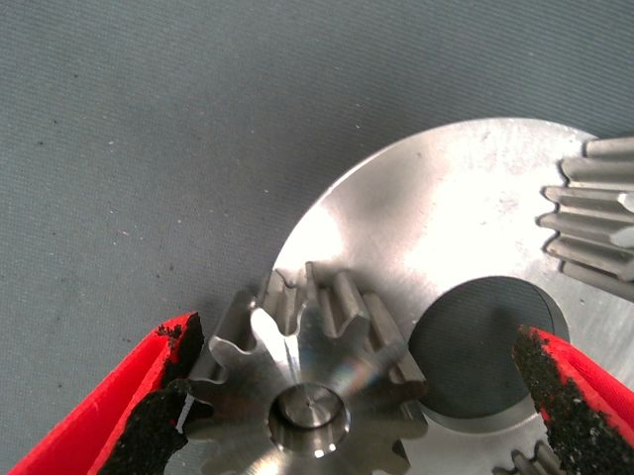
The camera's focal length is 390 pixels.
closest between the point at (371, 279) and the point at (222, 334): point at (222, 334)
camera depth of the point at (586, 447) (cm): 7.0
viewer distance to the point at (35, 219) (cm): 10.6
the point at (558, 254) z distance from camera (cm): 10.7
